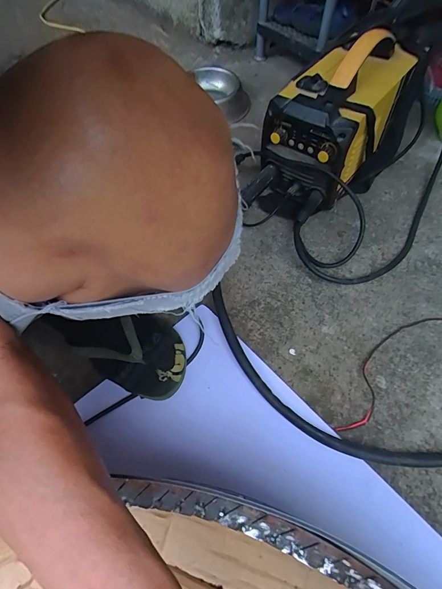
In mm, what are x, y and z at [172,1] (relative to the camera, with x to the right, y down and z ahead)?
(-141, -847, 945)

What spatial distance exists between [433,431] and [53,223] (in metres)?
0.50

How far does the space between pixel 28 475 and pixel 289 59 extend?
1.02 meters

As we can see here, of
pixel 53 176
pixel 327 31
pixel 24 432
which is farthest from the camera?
pixel 327 31

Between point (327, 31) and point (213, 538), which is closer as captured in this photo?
point (213, 538)

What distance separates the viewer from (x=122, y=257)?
0.453ft

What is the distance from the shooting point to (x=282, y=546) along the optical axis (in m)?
0.30

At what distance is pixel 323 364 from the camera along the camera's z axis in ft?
1.55

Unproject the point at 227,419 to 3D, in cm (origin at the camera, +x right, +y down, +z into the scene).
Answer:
(0.9, 16.9, 44.1)

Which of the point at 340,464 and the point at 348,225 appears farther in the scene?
the point at 348,225

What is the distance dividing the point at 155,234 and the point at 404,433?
444 millimetres

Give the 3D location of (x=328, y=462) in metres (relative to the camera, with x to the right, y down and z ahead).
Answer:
(0.133, 0.207, 0.403)

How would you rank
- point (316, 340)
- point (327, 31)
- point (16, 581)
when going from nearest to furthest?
1. point (16, 581)
2. point (316, 340)
3. point (327, 31)

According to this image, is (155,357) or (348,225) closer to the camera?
(155,357)

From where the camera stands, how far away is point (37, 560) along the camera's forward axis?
7.56 inches

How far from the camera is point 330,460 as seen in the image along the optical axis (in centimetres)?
40.3

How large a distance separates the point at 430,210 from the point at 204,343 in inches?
19.94

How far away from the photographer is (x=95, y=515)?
7.87 inches

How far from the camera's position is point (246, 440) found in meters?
0.43

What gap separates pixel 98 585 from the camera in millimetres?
185

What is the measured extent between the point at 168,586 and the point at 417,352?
438mm

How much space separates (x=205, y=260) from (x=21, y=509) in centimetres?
18.9

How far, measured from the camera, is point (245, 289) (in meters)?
0.54
